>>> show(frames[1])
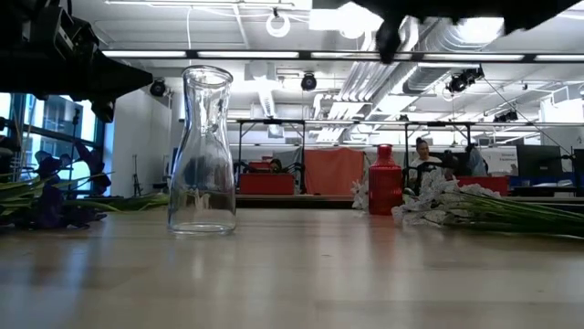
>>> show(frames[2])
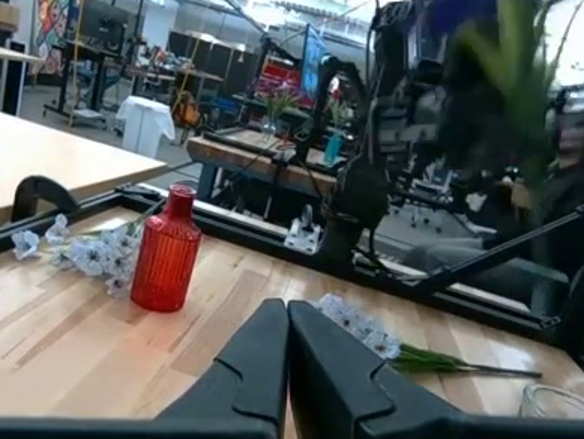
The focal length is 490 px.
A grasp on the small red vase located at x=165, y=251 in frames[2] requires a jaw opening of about 5.5 cm.
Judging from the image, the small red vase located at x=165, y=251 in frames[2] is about 13.6 cm long.
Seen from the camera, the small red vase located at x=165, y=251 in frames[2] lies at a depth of 49.1 cm.
